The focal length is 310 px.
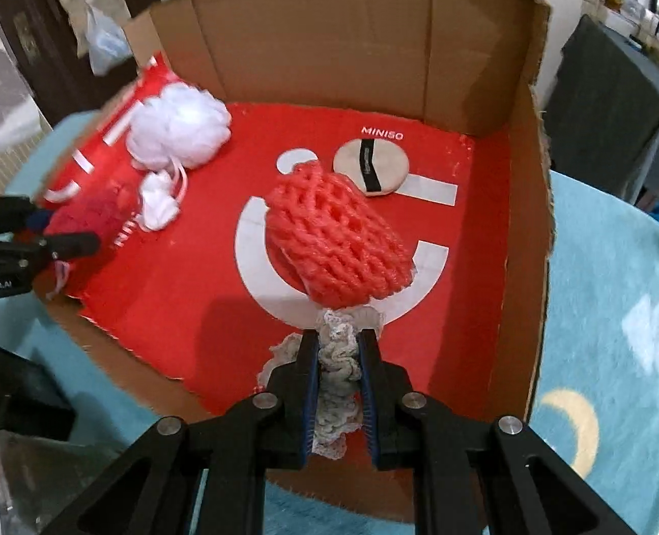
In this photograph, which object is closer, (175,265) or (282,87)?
(175,265)

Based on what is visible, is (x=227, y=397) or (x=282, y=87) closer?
(x=227, y=397)

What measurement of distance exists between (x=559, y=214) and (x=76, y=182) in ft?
1.39

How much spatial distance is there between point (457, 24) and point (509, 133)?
8.9cm

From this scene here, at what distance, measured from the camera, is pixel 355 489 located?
10.2cm

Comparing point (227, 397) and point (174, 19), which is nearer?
point (227, 397)

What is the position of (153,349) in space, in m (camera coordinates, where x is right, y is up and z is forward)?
(-0.109, -0.051, 0.168)

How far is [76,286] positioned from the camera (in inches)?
7.42

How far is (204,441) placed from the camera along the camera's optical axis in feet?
0.20

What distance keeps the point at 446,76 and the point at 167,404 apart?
0.27 meters

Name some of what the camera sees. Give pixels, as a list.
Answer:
- red foam net (339, 241)
- teal rug (613, 302)
- cream lace scrunchie (336, 367)
- dark-draped table (645, 128)

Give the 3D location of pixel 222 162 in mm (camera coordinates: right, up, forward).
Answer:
(-90, 87, 244)

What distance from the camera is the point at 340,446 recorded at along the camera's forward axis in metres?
0.11

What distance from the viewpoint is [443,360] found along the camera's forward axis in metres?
0.15

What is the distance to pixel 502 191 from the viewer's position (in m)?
0.17

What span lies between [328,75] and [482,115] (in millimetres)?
133

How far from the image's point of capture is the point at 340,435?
11.2 cm

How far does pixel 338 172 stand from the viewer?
0.21 metres
